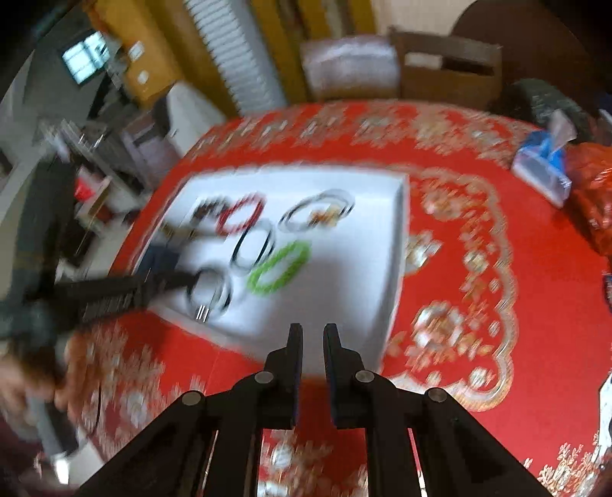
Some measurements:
**Question:** camera distance: the tray near x=367, y=244 less than the spot at pixel x=438, y=334?
**Answer:** no

**Question:** Verify: the spot at pixel x=324, y=455 has smaller depth from the camera than the spot at pixel x=295, y=205.
**Answer:** yes

**Question:** Depth to the spot at pixel x=205, y=415, please.
**Answer:** 6.1 cm

**Question:** farther from camera: the spot at pixel x=293, y=335 or the spot at pixel x=253, y=91?
**Answer:** the spot at pixel x=253, y=91

